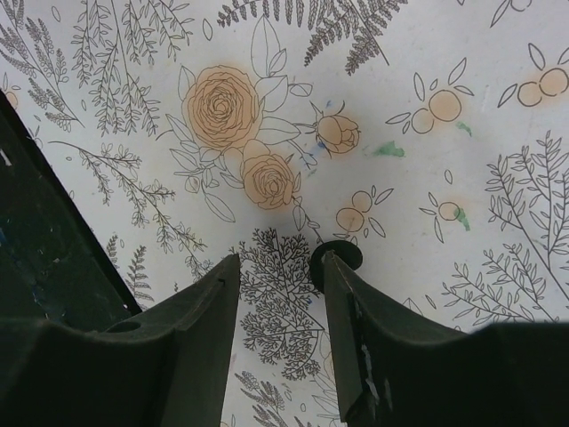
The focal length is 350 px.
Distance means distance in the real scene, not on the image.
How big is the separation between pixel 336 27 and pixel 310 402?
0.613 feet

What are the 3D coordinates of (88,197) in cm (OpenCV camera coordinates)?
(-11.6, -1.2, 20.4)

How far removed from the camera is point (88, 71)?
184 millimetres

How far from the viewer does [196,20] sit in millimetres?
160

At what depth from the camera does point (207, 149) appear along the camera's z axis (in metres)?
0.17

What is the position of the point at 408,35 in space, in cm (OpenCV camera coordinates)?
(4.9, -7.2, 13.6)

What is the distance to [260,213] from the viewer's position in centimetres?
17.4

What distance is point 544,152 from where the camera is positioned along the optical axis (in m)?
0.13

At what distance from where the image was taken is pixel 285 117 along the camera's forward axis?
0.521ft

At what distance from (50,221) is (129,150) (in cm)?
8.5

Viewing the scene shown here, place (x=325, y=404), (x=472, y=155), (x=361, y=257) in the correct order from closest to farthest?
(x=472, y=155)
(x=361, y=257)
(x=325, y=404)

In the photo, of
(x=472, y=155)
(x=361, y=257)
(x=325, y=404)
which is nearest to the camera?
(x=472, y=155)

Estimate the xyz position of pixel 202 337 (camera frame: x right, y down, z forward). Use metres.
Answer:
(-0.020, 0.029, 0.083)

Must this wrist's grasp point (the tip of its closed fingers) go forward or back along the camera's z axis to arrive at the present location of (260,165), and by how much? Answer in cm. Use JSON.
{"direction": "forward", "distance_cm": 1.8}

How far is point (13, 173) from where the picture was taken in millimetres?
223

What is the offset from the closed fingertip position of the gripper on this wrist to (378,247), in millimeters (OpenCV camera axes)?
(44, -5, 11)

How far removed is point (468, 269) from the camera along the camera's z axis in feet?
0.49

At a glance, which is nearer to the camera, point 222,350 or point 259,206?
point 222,350

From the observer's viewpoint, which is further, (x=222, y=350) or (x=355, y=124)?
(x=355, y=124)

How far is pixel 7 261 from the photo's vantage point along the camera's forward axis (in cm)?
24.1

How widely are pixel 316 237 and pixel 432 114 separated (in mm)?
73

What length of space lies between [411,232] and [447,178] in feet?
0.09

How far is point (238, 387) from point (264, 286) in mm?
70

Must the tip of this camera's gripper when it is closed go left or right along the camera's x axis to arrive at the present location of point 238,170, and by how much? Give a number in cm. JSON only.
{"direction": "left", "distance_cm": 2.1}

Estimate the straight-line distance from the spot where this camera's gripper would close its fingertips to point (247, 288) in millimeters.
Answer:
45

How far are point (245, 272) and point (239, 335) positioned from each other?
39 mm
